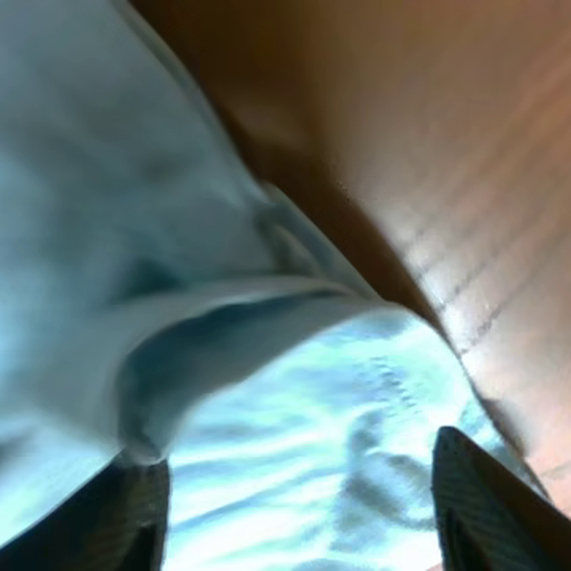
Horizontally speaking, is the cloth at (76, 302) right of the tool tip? no
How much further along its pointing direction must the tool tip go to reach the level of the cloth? 3.8 cm
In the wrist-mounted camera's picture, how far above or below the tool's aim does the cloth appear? 1.6 cm up
